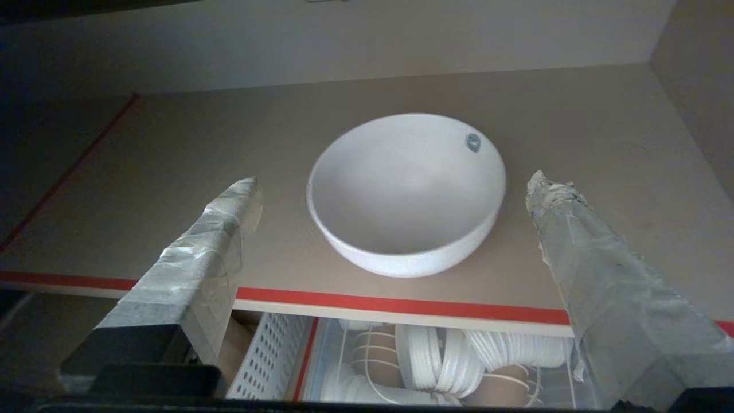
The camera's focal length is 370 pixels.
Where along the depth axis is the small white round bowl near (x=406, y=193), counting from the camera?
Somewhere near 10.9 inches.
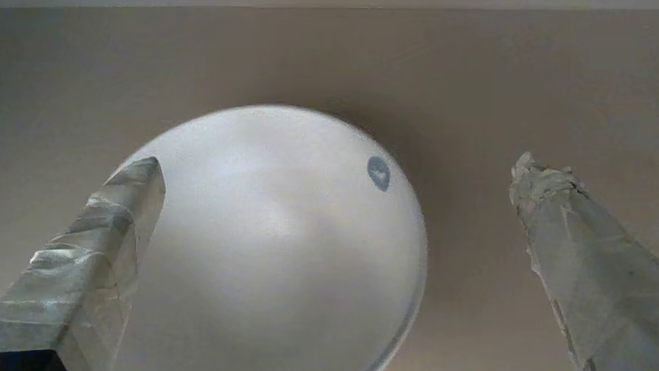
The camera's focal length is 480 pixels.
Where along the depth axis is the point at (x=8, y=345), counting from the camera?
Somewhere near 2.7 inches.
